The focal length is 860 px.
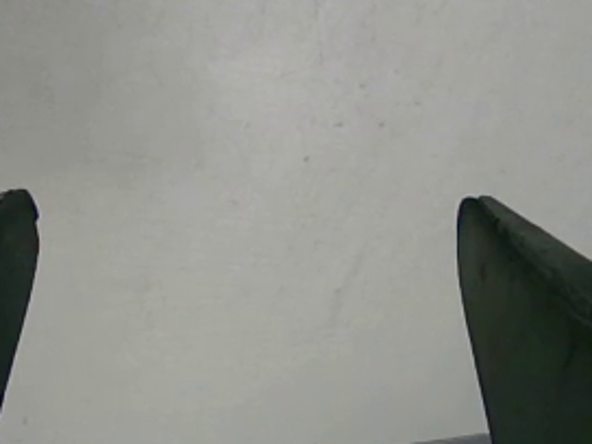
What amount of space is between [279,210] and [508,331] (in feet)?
0.824

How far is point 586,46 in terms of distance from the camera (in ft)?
1.397

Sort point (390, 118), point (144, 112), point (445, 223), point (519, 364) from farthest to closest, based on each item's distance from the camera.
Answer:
point (445, 223) > point (390, 118) > point (144, 112) > point (519, 364)

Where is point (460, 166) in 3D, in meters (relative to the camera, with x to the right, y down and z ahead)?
(0.080, -0.028, 0.420)

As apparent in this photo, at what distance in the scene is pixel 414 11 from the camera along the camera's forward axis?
351 mm

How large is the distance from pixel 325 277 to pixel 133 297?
3.87 inches

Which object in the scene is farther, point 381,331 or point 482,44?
point 381,331

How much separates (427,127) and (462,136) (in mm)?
26

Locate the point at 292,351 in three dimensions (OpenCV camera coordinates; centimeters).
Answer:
(-0.2, 6.1, 42.3)

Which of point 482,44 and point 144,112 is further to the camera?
point 482,44

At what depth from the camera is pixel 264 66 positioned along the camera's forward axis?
324 mm

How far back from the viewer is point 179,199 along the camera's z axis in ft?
1.104

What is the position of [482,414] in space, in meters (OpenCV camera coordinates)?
(0.116, 0.119, 0.556)

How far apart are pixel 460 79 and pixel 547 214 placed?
0.431ft

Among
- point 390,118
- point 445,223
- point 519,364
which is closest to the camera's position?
point 519,364

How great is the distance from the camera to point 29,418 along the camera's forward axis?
1.161 feet

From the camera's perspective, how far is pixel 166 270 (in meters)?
0.352

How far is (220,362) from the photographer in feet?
1.308

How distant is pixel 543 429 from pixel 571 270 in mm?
19

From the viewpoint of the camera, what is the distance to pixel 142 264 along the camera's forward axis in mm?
344

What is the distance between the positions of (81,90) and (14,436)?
0.151 meters

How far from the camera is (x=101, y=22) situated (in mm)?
279

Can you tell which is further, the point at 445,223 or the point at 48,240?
the point at 445,223
